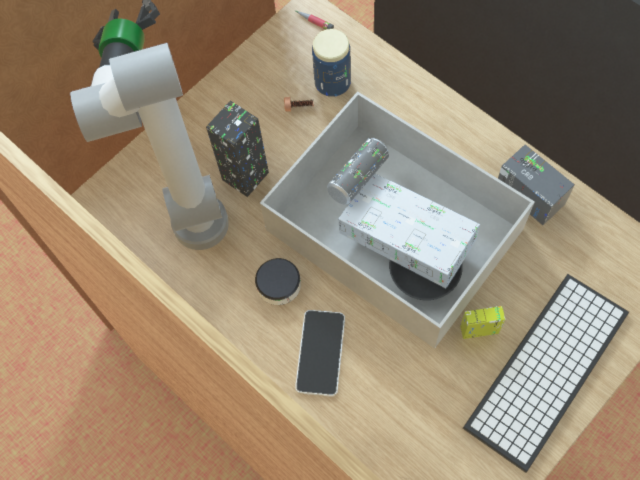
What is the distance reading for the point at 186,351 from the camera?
1.270 m

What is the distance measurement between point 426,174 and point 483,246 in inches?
7.41

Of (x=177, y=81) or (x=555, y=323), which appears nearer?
(x=177, y=81)

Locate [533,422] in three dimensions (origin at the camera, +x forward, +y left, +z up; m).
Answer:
(1.527, -0.372, -0.318)

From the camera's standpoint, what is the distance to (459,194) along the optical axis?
172.7cm

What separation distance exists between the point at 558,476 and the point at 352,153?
120.2 cm

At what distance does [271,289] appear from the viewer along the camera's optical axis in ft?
5.340

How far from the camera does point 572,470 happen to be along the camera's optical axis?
2.419m

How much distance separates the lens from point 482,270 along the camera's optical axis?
5.037ft

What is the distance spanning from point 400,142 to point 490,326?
414mm

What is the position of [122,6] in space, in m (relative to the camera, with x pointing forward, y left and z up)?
(1.732, 0.391, 0.462)

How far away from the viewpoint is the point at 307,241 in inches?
63.00

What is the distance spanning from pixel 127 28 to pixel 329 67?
42.5 centimetres

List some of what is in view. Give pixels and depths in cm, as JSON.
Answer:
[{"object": "marker", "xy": [316, 20], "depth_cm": 189.7}]

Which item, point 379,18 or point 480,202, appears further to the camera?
point 379,18

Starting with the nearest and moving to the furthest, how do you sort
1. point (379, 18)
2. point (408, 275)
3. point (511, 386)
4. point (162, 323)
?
point (162, 323) < point (511, 386) < point (408, 275) < point (379, 18)

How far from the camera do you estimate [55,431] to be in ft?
8.271

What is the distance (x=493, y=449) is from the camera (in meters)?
1.520
